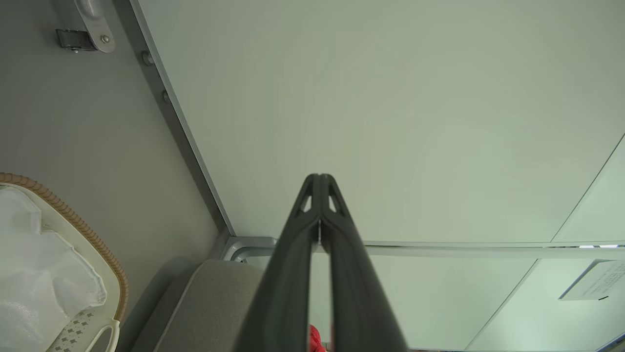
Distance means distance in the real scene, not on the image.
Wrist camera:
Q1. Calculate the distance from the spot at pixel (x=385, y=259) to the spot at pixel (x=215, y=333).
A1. Approximately 66.4 centimeters.

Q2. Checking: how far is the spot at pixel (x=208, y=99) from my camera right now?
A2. Approximately 61.1 centimeters.

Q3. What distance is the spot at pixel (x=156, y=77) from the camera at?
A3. Approximately 65.0 centimeters.

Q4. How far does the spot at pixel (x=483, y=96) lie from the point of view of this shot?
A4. Approximately 54.0 centimeters.

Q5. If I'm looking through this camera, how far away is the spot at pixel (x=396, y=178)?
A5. Approximately 70.6 centimeters.

